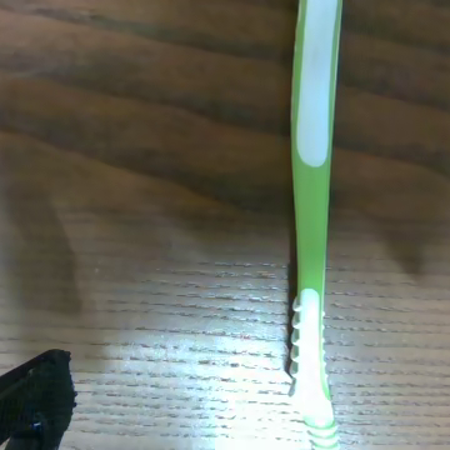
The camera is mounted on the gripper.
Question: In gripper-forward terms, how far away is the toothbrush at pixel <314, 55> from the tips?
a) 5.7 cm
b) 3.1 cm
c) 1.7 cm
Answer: b

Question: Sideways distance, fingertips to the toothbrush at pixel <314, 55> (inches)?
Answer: 0.6 in right

